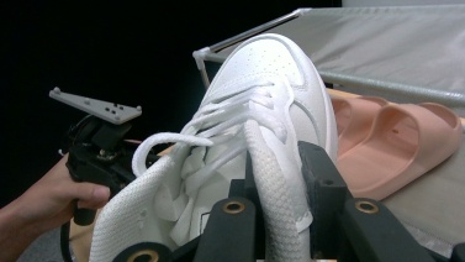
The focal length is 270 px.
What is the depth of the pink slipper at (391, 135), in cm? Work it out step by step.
Real size ~ 10.9 cm
Edge pixels: (378, 113), (417, 176)
Apparent size = sqrt((417 - 378)**2 + (176 - 113)**2) = 74 px
Depth = focal length * real size / apparent size = 270 * 10.9 / 74 = 39.8 cm
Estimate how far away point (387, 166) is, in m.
0.369
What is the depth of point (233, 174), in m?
0.120
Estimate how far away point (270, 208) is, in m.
0.077
